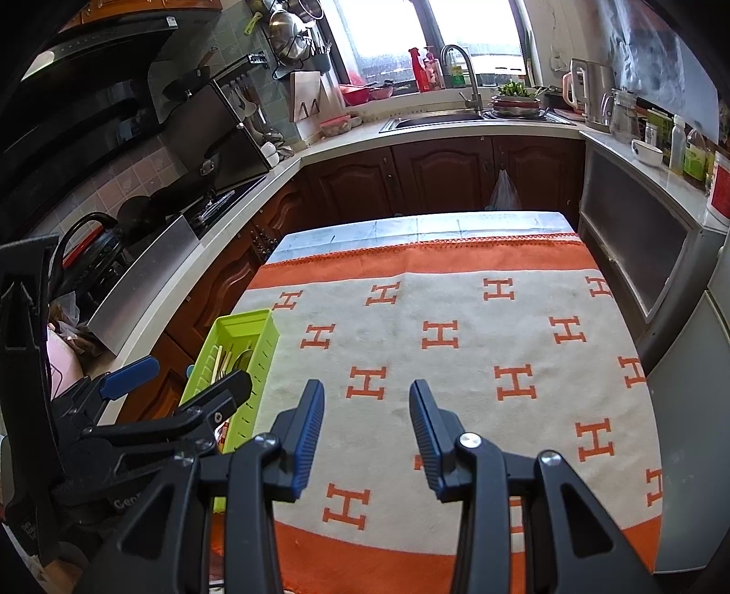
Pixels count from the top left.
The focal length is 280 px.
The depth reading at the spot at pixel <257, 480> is 5.8cm.
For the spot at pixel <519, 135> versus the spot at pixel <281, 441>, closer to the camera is the spot at pixel <281, 441>.
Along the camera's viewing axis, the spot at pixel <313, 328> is 41.6cm out.
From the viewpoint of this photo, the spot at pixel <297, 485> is 6.5cm away.
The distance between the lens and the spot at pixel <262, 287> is 53.3cm.
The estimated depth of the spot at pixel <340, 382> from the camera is 33.9cm.
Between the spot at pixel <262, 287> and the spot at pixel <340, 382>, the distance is 29.7cm.
